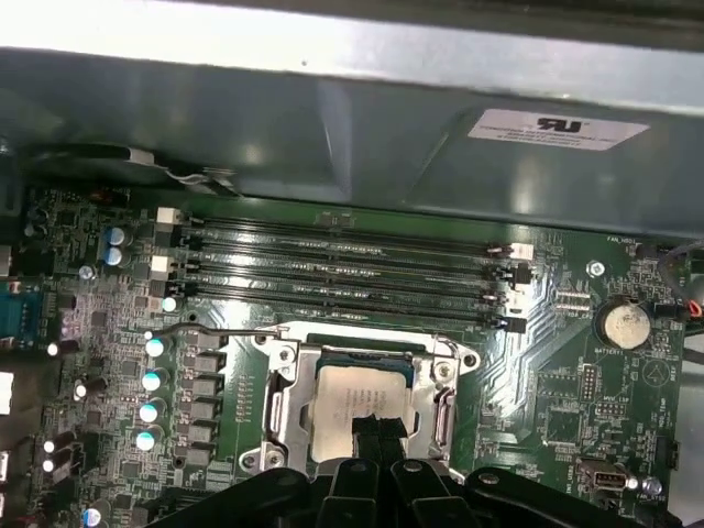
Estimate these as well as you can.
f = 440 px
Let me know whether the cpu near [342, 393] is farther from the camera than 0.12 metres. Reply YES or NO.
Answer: YES
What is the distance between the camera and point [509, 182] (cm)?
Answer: 13.4 centimetres
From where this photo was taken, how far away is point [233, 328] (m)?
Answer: 0.199 metres
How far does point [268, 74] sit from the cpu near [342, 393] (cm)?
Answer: 14.2 centimetres
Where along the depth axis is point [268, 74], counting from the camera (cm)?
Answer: 8.0 centimetres
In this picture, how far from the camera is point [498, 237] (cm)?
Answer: 19.6 centimetres
